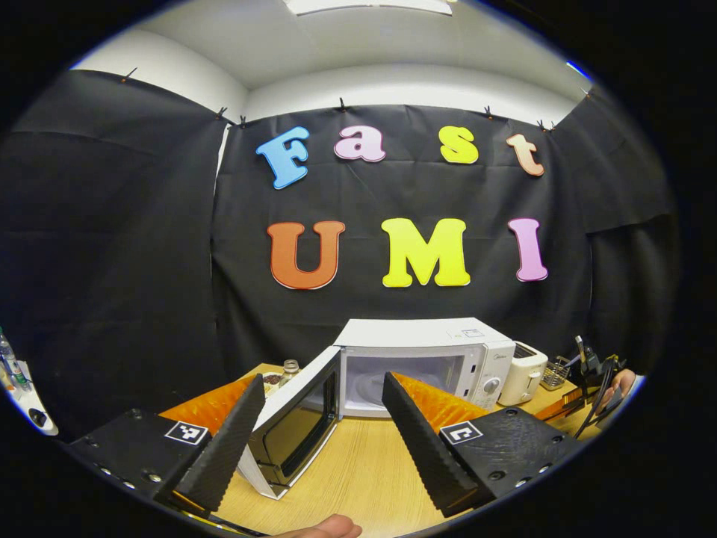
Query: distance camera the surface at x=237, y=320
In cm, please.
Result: 86.3
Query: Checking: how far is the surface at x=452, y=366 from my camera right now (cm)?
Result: 47.6
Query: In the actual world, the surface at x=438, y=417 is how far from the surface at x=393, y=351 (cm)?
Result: 35.8
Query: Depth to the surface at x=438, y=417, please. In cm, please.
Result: 8.6
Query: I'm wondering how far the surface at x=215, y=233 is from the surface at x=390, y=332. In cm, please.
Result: 80.3
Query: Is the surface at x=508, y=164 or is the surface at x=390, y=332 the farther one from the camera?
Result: surface at x=508, y=164
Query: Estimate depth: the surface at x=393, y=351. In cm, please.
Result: 42.8
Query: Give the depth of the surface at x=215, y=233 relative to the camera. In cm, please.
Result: 84.4
